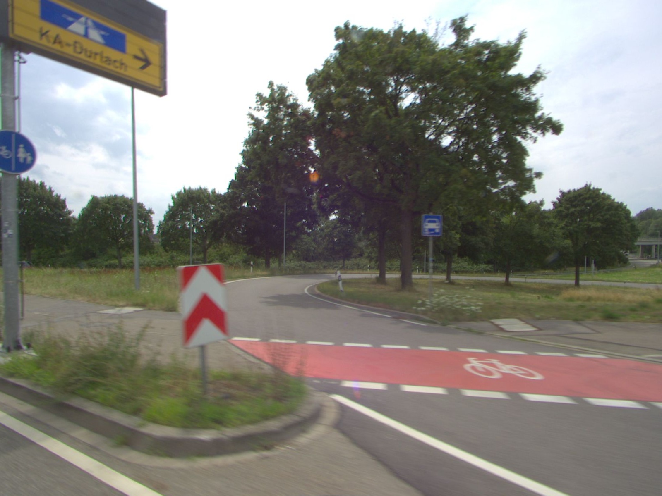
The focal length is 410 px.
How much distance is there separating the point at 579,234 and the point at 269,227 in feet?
129

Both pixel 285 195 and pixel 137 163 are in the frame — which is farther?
pixel 285 195

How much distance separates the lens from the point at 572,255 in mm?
53067

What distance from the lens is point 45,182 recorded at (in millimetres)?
54035

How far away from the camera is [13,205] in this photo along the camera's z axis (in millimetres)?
51060

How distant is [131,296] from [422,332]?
903 cm

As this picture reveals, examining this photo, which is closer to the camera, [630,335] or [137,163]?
[630,335]

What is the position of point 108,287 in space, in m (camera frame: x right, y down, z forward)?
(-7.89, 1.33, 14.34)

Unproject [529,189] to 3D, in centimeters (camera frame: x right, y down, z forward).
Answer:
(1004, -286, 2065)

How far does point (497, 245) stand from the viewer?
50113mm

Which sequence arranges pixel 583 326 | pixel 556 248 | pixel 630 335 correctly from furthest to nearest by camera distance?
pixel 556 248, pixel 583 326, pixel 630 335

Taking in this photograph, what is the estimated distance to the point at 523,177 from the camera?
18867mm

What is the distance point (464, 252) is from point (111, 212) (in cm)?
4684

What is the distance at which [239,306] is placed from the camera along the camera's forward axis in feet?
44.6

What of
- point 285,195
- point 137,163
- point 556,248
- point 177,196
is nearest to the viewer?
point 137,163

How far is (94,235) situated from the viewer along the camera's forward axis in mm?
55379

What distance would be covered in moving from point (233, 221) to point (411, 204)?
27.1 m

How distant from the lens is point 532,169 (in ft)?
58.5

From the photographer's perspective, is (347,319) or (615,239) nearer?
(347,319)

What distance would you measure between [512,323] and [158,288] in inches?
458

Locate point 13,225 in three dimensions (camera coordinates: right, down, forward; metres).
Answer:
(-40.13, -2.71, 51.33)

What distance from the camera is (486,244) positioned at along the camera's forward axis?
45.8 metres

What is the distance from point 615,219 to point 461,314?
50.9 m
